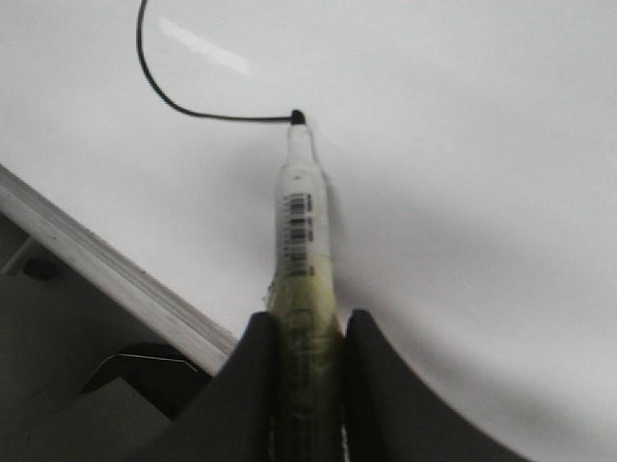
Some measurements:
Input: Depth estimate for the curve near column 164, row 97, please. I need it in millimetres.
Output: 165 millimetres.
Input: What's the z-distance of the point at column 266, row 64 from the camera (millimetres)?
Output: 147 millimetres.
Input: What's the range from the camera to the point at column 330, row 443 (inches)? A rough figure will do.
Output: 4 inches.
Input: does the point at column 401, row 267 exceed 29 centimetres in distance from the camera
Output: No.
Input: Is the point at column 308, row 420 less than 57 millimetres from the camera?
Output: No.
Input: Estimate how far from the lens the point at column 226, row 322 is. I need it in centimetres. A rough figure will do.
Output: 19 centimetres.
